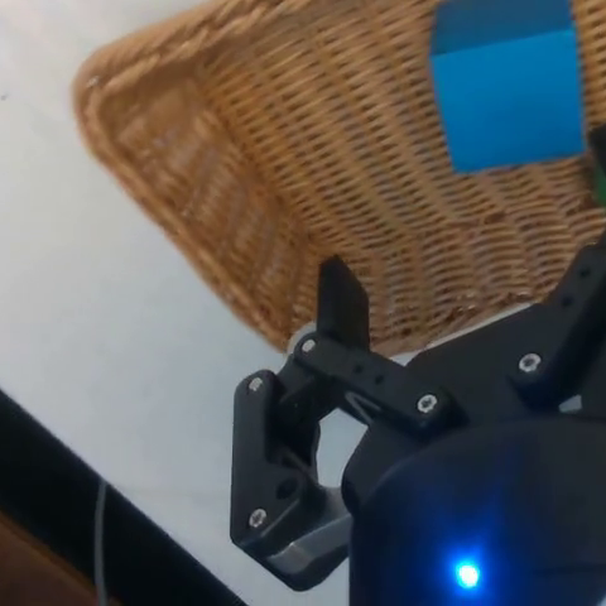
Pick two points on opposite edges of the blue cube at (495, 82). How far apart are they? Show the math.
Real size ≈ 5.0 cm
Opposite edges: (435, 87), (580, 77)
Size in the image = √((580 − 435)² + (87 − 77)²) = 145 px
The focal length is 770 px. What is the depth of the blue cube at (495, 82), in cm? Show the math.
Depth = focal length × real size ÷ size in the image = 770 × 5.0 ÷ 145 = 26.6 cm
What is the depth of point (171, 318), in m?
0.476
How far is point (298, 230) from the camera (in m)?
0.395
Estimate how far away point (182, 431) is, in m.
0.557
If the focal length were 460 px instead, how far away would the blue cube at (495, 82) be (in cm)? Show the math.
Depth = focal length × real size ÷ size in the image = 460 × 5.0 ÷ 145 = 15.9 cm
